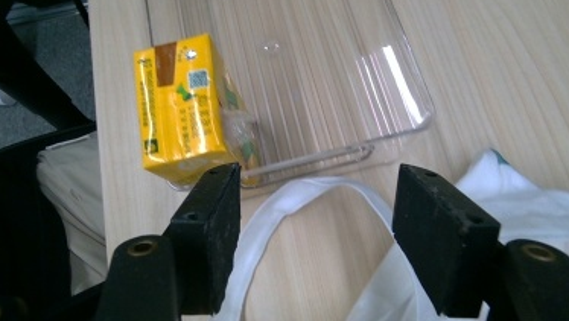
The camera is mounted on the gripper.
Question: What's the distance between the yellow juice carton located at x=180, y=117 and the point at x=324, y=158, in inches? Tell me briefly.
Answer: ~5.3 inches

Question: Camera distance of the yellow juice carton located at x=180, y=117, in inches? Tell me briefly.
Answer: About 6.1 inches from the camera.

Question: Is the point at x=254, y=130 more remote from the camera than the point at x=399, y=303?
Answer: yes

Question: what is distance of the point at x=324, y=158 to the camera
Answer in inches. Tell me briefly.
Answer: Close to 10.2 inches.

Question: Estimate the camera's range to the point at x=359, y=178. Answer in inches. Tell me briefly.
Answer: 10.0 inches or so.

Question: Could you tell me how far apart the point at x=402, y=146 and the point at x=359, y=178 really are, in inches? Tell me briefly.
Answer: Roughly 1.7 inches.

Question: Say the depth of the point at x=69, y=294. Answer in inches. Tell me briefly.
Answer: About 12.8 inches from the camera.

